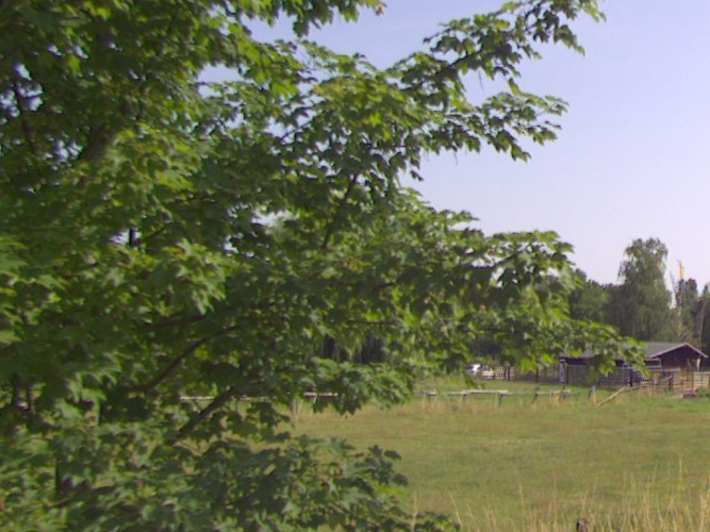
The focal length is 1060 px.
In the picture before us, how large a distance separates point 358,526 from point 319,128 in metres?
13.5

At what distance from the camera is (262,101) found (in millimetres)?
4740

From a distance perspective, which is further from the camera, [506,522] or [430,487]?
[430,487]

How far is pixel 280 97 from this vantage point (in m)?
4.80

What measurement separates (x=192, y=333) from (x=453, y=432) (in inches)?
1462

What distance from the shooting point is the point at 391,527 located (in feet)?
64.7

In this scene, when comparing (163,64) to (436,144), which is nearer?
(163,64)

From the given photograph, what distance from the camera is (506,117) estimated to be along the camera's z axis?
599cm

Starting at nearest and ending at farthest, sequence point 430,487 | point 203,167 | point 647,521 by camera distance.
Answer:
point 203,167 → point 647,521 → point 430,487

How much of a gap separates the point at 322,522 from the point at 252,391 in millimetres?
15632

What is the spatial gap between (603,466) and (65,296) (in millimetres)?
26505

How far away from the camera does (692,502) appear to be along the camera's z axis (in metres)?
19.9

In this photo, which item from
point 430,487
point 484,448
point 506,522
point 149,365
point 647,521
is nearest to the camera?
point 149,365

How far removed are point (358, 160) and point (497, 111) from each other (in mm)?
1093

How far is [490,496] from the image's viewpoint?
2425cm

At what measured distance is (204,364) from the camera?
20.0 ft

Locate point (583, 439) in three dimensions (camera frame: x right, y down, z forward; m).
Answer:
(8.43, 6.16, 37.95)

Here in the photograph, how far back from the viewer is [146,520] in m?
21.6

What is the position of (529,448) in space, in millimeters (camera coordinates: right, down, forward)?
(5840, 5870, 34764)

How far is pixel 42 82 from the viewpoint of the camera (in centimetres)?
599

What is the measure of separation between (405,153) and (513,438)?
110 ft

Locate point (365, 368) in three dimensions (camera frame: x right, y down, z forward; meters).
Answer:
(0.07, 0.58, 6.29)

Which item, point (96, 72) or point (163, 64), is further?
point (96, 72)
